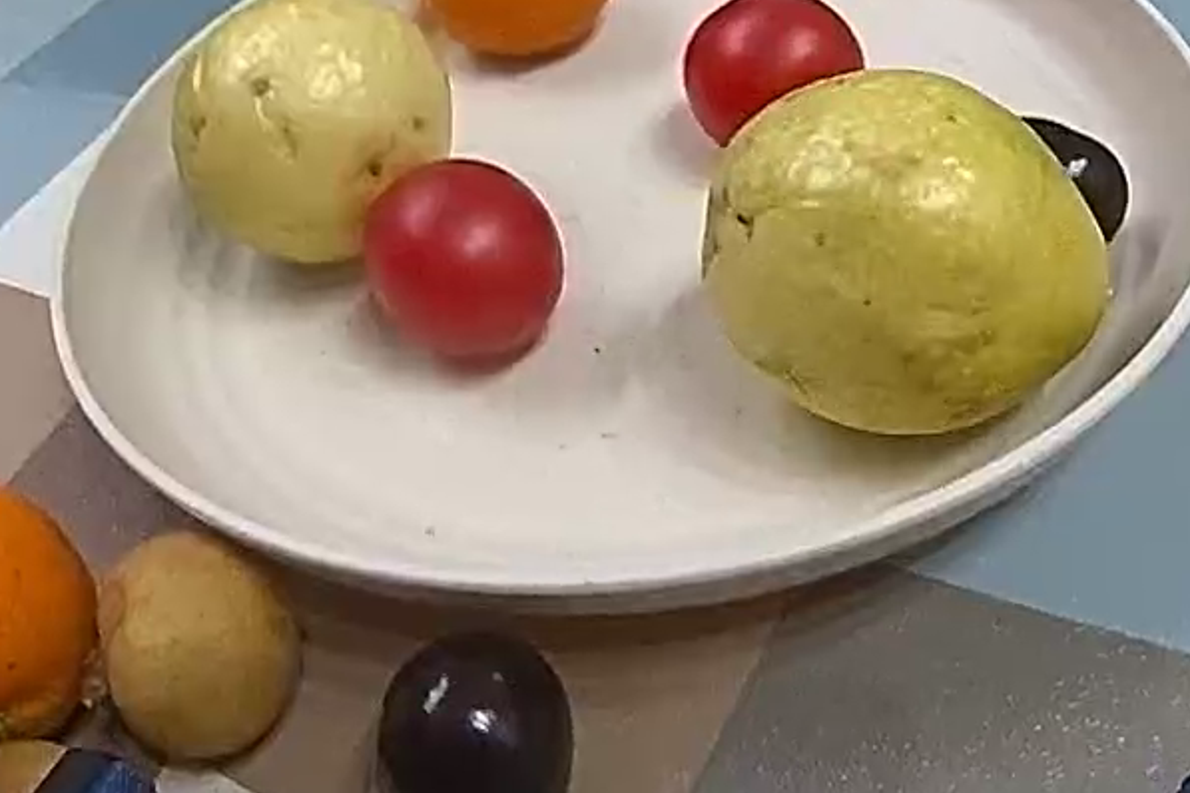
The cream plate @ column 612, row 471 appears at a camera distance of 17.4 cm.
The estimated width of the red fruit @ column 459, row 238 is 3.0 cm.
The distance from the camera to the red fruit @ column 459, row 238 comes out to 17.4 cm.
